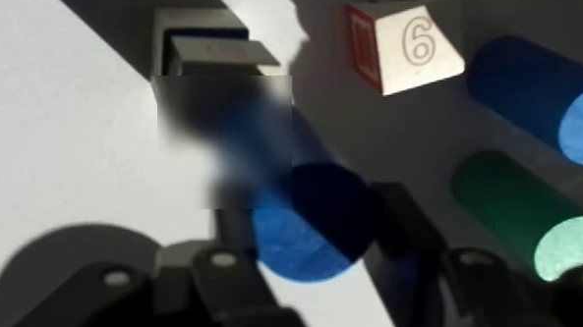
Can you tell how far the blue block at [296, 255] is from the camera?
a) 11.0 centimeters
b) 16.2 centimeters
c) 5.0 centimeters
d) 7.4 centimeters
b) 16.2 centimeters
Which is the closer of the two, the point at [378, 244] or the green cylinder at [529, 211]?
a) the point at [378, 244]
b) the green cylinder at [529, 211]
a) the point at [378, 244]
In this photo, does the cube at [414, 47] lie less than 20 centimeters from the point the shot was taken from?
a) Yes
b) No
b) No
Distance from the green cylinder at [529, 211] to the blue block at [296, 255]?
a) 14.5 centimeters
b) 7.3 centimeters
a) 14.5 centimeters
